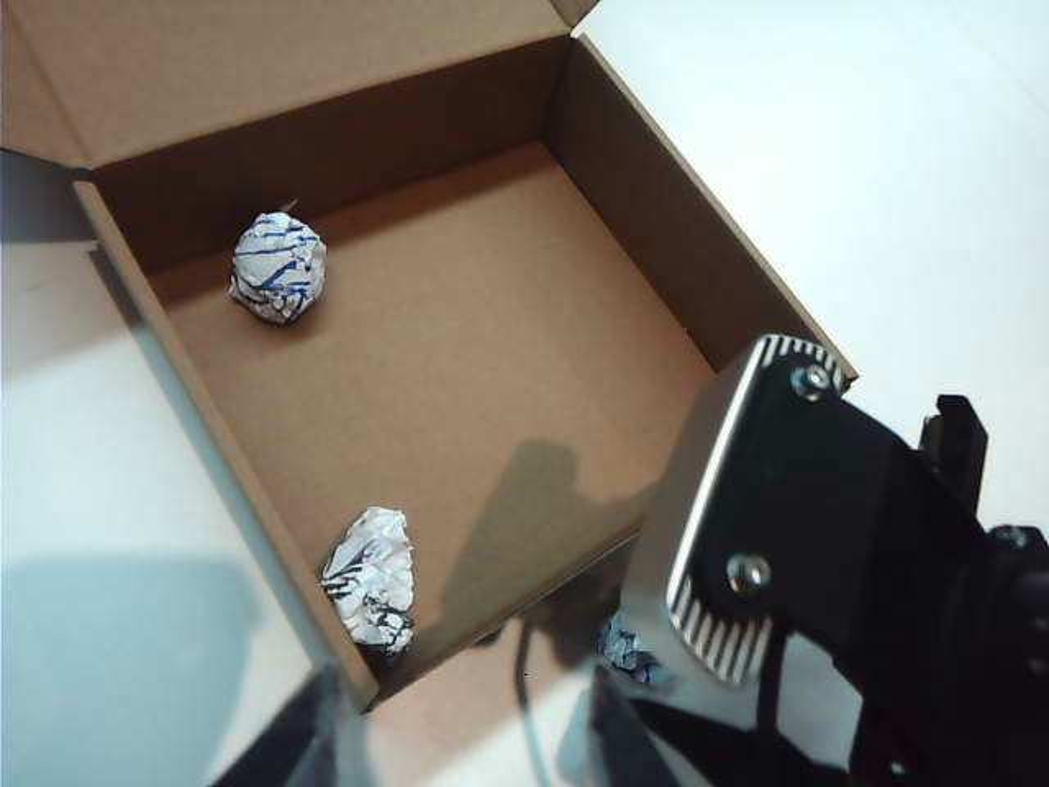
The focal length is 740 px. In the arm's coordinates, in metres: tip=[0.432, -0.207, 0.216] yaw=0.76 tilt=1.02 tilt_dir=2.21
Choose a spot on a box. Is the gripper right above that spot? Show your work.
Box: at (490, 359)
Where the gripper would land: (400, 758)
Gap right in the picture: about 0.021 m
Gap up in the picture: about 0.150 m
Picture right, in the arm's axes = (cos(yaw), sin(yaw)) = (cos(0.76), sin(0.76)) = (0.725, 0.689)
Picture up, in the arm's axes = (-sin(yaw), cos(yaw)) = (-0.689, 0.725)
Move = gap right * picture right + gap up * picture up = 0.021 * (0.725, 0.689) + 0.150 * (-0.689, 0.725) = (-0.088, 0.123) m
New position = tip + move = (0.432, -0.207) + (-0.088, 0.123) = (0.344, -0.084) m
Length of the move = sqrt((-0.088)^2 + 0.123^2) = 0.151 m
Lined up (within 0.02 m)? 0.151 >= 0.02, so no
